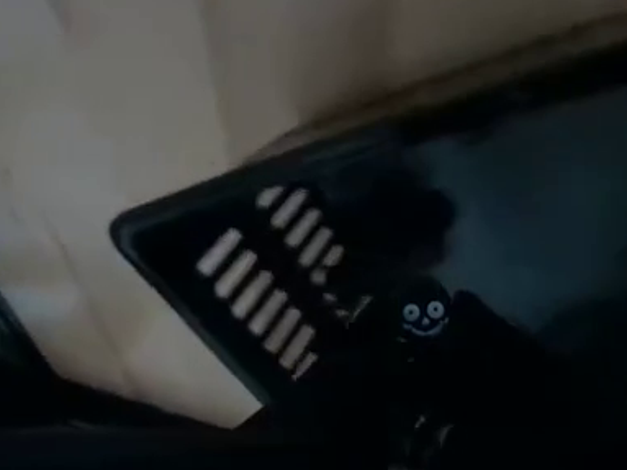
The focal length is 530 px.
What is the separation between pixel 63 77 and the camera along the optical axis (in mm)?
163

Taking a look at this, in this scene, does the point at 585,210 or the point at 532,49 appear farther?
the point at 585,210

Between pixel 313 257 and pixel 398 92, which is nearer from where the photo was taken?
pixel 398 92

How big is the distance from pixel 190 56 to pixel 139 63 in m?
0.017

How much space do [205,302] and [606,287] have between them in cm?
10.5

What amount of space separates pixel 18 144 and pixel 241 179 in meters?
0.138

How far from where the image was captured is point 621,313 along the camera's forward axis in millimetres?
142

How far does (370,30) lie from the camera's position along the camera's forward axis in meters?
0.118

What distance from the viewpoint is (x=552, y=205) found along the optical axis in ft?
0.433

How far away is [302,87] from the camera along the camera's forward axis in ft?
0.442

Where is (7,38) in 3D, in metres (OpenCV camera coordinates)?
(-0.088, -0.057, 0.161)

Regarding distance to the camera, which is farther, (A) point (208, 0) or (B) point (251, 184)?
(A) point (208, 0)

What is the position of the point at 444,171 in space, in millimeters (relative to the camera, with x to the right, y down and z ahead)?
(34, -17, 138)

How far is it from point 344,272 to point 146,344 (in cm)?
13.9

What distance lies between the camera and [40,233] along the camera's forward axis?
22.7 centimetres

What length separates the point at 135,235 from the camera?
0.343ft

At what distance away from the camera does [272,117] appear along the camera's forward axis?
0.144m

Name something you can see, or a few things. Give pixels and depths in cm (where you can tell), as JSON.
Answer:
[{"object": "black trinket", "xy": [414, 316]}, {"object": "black slatted basket", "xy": [493, 192], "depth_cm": 13.6}]
